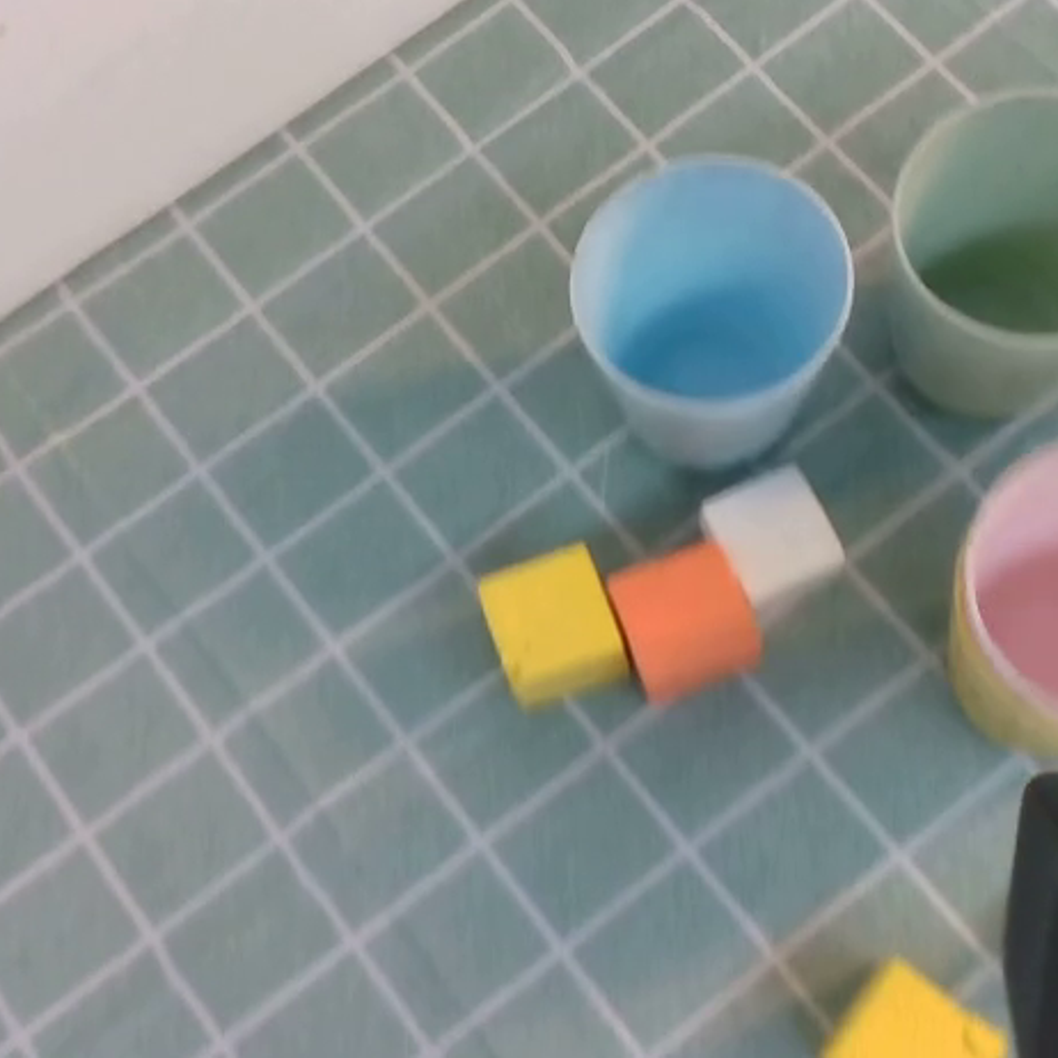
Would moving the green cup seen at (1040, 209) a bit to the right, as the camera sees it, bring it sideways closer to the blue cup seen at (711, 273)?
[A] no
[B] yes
[A] no
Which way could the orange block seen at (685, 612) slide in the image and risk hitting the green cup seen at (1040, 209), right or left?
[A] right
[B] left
[A] right
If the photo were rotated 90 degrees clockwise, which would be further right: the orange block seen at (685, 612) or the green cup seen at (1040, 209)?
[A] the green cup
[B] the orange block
[A] the green cup
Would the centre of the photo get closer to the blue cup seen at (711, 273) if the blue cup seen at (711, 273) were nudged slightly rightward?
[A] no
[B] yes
[A] no
